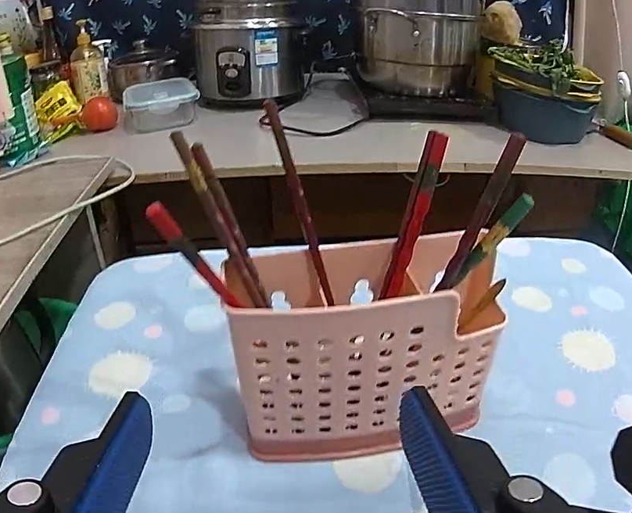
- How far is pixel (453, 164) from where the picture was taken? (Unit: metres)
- Roughly 0.742m
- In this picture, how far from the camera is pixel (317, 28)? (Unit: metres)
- Roughly 1.167m
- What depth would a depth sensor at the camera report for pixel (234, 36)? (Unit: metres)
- Roughly 0.880m
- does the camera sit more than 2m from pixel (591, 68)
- No
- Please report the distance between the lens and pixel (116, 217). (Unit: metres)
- Roughly 0.860m
